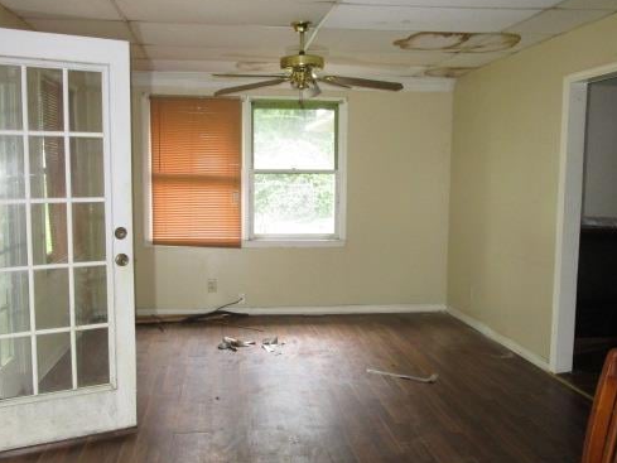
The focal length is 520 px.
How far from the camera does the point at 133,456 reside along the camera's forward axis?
2524mm

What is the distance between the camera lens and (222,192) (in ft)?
16.6

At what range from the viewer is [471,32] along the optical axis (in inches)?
145

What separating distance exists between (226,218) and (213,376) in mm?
1884

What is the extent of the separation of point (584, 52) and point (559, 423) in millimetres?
2338

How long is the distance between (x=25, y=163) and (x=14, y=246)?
0.43m

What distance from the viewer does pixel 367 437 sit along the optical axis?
9.21 ft

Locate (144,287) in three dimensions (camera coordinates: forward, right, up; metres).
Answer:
(5.10, -1.64, -0.55)

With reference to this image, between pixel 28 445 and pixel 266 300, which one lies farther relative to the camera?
pixel 266 300

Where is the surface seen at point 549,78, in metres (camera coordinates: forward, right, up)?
(3.85, 1.73, 1.10)

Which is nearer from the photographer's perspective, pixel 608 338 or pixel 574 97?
pixel 574 97

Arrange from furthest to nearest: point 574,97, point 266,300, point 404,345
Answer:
point 266,300 > point 404,345 > point 574,97

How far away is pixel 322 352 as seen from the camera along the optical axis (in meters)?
4.20

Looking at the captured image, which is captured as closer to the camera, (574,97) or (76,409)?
(76,409)

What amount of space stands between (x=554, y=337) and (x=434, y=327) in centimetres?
131

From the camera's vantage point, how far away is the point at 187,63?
14.8 feet

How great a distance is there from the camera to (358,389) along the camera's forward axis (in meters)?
3.46

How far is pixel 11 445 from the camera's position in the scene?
8.20ft

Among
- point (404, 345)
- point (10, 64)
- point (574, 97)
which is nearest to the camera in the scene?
point (10, 64)

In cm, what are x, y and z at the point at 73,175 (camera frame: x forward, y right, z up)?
(255, -118, 28)

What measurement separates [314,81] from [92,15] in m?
1.49

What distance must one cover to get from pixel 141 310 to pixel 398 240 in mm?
2703

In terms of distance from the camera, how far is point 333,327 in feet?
16.2
